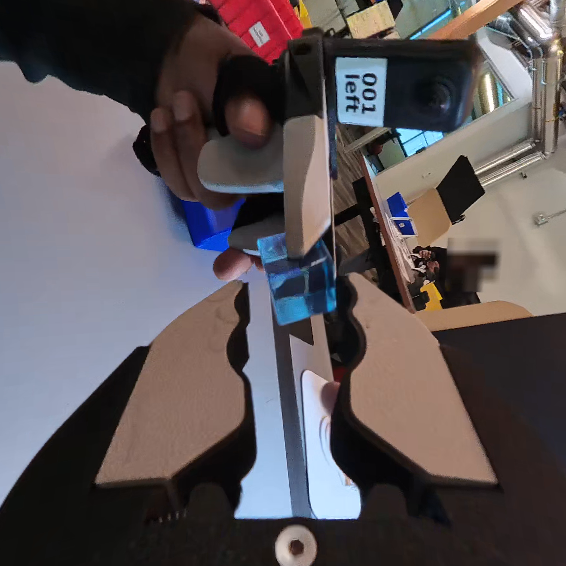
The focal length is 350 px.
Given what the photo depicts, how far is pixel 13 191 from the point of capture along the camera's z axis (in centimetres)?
30.7

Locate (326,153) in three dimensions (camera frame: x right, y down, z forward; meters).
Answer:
(0.017, -0.049, 0.137)

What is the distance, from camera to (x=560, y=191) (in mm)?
4424

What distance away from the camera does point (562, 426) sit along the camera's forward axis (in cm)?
43.1

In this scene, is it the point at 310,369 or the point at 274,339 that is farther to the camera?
the point at 310,369

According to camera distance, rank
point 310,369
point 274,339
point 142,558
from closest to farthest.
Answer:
point 142,558
point 274,339
point 310,369

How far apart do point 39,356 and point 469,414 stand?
30.1 cm

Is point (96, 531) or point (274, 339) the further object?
point (274, 339)

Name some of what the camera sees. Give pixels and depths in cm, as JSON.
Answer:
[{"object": "cube", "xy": [301, 288], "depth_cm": 13.3}]

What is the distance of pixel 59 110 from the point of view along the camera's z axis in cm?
38.3

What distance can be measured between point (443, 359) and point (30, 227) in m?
0.343

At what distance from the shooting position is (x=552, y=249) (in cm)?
418.3

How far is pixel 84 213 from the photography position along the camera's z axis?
0.357m

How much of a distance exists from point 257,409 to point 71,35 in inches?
15.87

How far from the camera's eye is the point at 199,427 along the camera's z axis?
0.230 ft

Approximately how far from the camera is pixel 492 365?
1.617 ft

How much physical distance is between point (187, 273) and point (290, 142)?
337 millimetres

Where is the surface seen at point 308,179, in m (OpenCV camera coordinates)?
(0.010, -0.037, 0.128)
